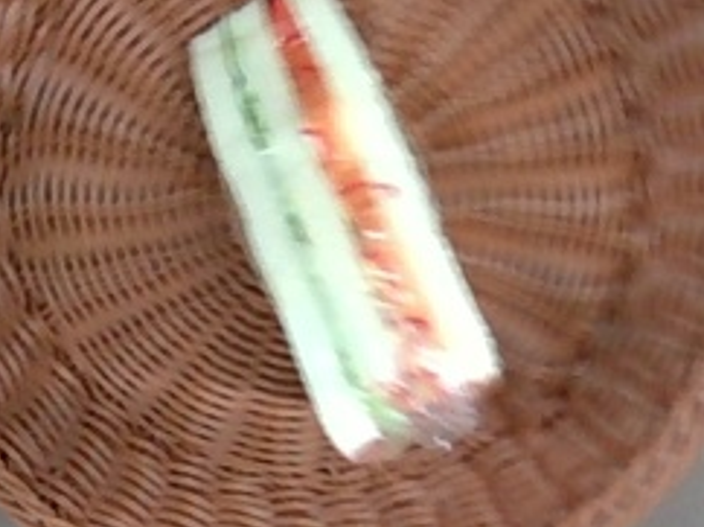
The real width of the sandwich is roughly 0.05 m.
Comparing how far the basket and the sandwich are from the camera, the nearer is the sandwich.
The estimated distance from the basket near x=59, y=356 to the sandwich near x=341, y=211 is 0.15 m.
